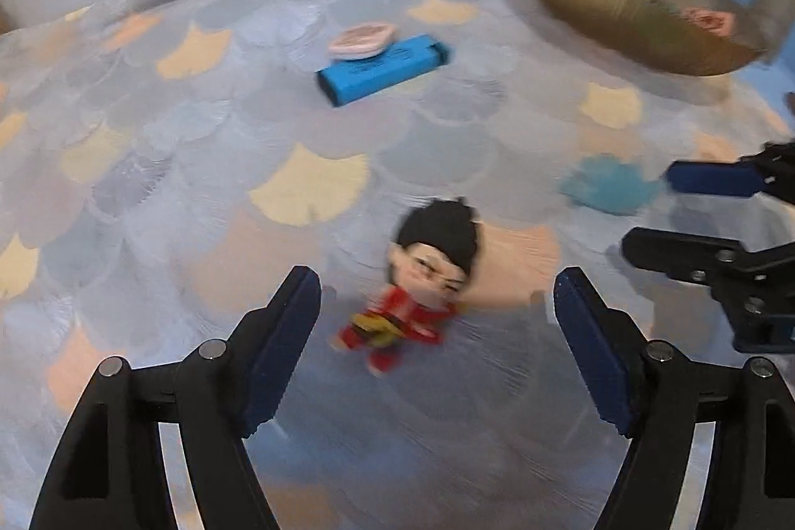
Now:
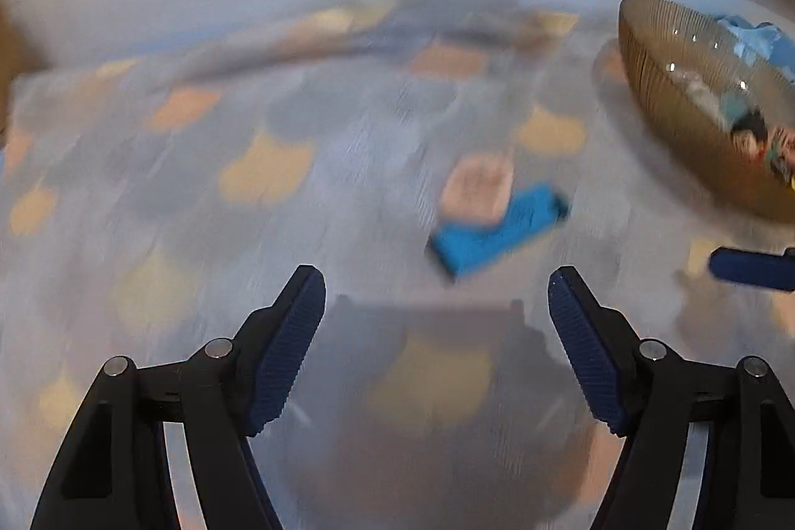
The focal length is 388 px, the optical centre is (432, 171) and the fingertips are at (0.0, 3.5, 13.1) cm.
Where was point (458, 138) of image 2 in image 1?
[351, 13]
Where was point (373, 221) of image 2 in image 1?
[275, 73]
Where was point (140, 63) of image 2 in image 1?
[97, 4]
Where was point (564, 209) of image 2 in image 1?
[445, 52]
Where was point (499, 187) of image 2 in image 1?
[379, 33]
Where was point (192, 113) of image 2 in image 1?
[139, 31]
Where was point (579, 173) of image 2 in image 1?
[466, 36]
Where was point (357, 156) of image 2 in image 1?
[266, 32]
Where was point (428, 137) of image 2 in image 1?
[325, 13]
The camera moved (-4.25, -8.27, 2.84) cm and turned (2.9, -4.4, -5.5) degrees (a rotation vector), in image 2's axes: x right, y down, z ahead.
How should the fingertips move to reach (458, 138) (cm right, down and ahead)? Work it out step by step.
In image 1: (351, 13)
Lens distortion: too large to triangulate
Depth by eye: about 23.2 cm
Right of the camera = (x - centre x) * depth / focal length = (458 - 432) * 23.2 / 388 = 1.6 cm
Down from the camera = (y - centre y) * depth / focal length = (138 - 171) * 23.2 / 388 = -2.0 cm
From the fingertips = (right, down, depth) - fingertips = (1.6, -2.0, 23.2) - (0.0, 3.5, 13.1) = (1.6, -5.5, 10.1) cm
Would the fingertips close on that exact spot? no
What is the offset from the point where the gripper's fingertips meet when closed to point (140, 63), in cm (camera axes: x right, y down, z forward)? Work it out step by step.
In image 1: (97, 4)
Lens distortion: too large to triangulate
Depth by eye: about 22.5 cm
Right of the camera: about -22.3 cm
Down from the camera: about -8.3 cm
From the fingertips = (right, down, depth) - fingertips = (-22.3, -8.3, 22.5) - (0.0, 3.5, 13.1) = (-22.3, -11.8, 9.4) cm
Would the fingertips close on that exact spot? no
